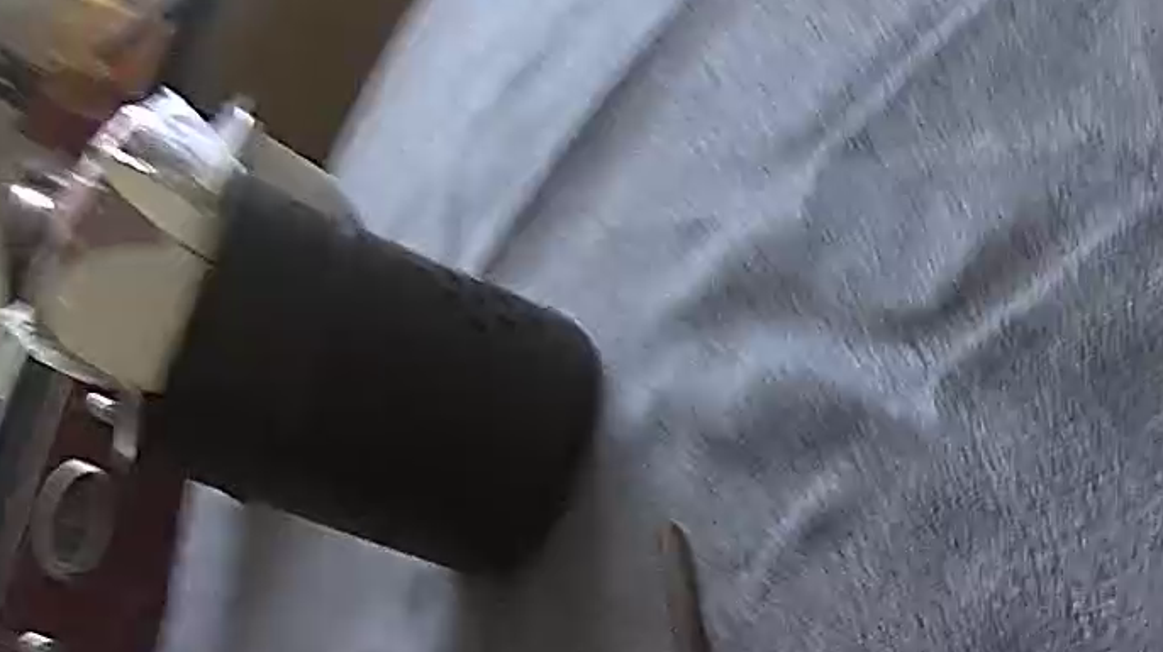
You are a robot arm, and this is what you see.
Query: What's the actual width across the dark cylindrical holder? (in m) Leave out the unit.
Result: 0.067
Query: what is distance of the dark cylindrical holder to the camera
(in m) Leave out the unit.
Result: 0.229
